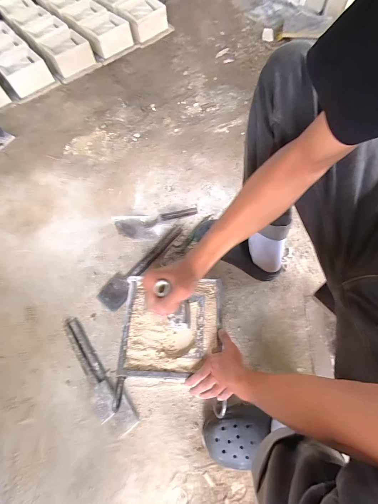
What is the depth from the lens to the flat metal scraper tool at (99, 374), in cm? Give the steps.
Opposite edges: (64, 324), (129, 432)
True size across the view ≈ 33.5 cm
Apparent size = √((129 − 64)² + (432 − 324)²) = 126 px
Focal length ≈ 240 px
Distance = focal length × true size ÷ apparent size = 240 × 33.5 ÷ 126 = 63.8 cm
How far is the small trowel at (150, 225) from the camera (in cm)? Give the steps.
Opposite edges: (114, 223), (197, 213)
True size across the view ≈ 28.3 cm
Apparent size = √((197 − 114)² + (223 − 213)²) = 84 px
Distance = focal length × true size ÷ apparent size = 240 × 28.3 ÷ 84 = 80.9 cm
